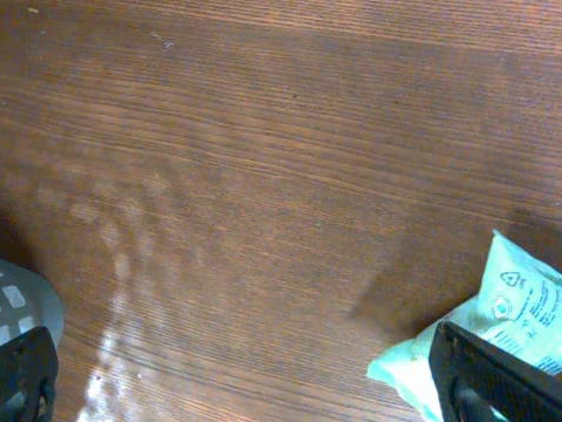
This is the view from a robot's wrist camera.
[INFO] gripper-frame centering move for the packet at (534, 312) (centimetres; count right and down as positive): [+16, +6]
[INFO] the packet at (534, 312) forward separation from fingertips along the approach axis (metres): 0.09
